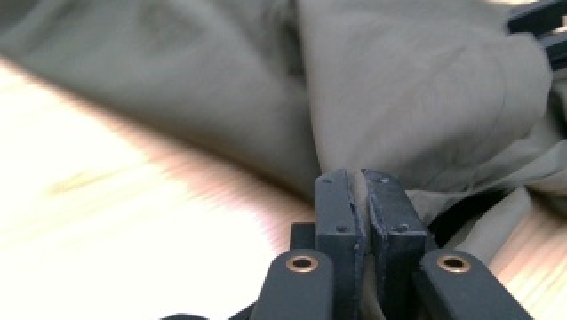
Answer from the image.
Does the gap between the lens and point (199, 66) exceed 0.083 meters? Reply YES or NO. -> YES
How far is point (160, 18) from me, looking through this camera? -> 0.214 meters
What's the distance from my viewpoint to point (416, 50)? -> 0.158 meters
What is the distance between the camera and point (68, 217)? -> 0.170 meters
I need the actual distance from point (468, 72) to point (68, 217), not the on-screen one. -> 0.176 meters
Distance of point (171, 212) from the lens? -> 0.177 meters
